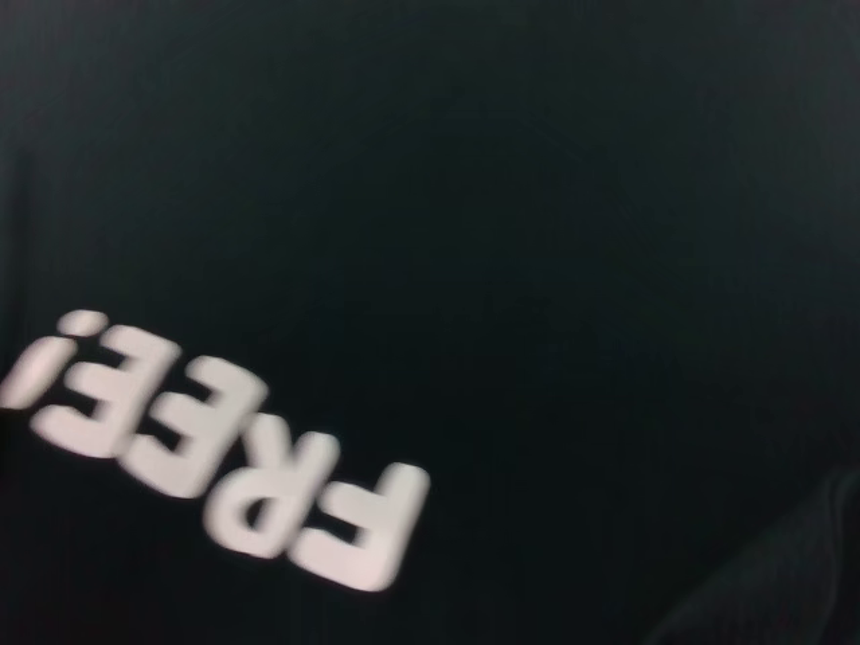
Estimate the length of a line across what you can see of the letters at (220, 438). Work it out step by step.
Real size ≈ 5.1 cm
Opposite edges: (187, 498), (256, 376)
Size in pixels = √((256 - 187)² + (498 - 376)²) = 140 px
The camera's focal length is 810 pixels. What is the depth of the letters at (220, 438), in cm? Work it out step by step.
Distance = focal length × real size / size in pixels = 810 × 5.1 / 140 = 29.5 cm
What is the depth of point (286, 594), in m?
0.273
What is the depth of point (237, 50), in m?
0.417
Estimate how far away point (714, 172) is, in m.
0.343
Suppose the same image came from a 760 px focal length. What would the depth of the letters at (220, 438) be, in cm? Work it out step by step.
Distance = focal length × real size / size in pixels = 760 × 5.1 / 140 = 27.7 cm
